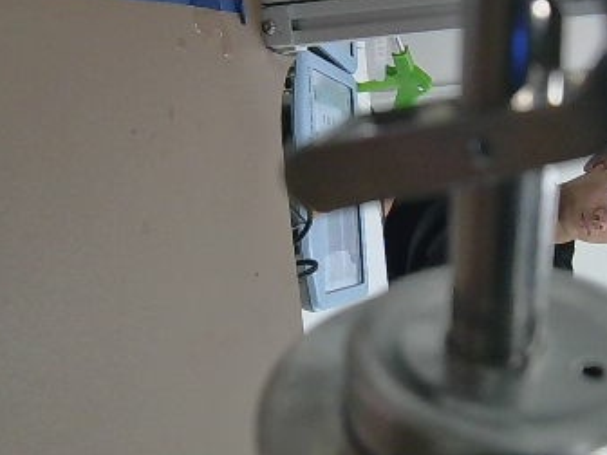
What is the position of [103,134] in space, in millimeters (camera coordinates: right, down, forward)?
(-97, -46, 421)

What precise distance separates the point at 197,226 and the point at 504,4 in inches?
15.39

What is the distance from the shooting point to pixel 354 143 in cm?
15.5

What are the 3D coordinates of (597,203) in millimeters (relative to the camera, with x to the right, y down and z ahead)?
(563, -47, 1557)

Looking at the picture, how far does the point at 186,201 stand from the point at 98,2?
0.416 ft

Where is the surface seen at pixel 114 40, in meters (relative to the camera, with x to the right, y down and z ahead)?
(-0.095, -0.095, 0.435)

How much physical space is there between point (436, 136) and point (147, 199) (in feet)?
1.08

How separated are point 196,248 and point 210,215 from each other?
0.03m

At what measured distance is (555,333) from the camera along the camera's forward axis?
6.07 inches

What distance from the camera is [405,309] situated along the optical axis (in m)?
0.17

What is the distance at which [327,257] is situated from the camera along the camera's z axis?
38.38 inches

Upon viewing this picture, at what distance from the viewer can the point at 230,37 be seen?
0.56 meters

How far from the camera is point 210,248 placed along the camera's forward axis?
52.8 cm

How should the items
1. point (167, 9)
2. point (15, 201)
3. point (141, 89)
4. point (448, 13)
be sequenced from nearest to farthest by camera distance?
point (15, 201) → point (141, 89) → point (167, 9) → point (448, 13)

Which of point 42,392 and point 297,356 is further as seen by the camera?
point 42,392

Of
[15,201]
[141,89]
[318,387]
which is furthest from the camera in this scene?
[141,89]

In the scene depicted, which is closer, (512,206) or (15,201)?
(512,206)

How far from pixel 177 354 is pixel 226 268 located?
0.275 feet

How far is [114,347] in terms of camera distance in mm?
424

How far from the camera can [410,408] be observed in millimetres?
138

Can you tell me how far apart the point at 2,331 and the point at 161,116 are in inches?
6.68

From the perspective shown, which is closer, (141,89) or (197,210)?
(141,89)

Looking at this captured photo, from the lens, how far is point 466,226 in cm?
15.0
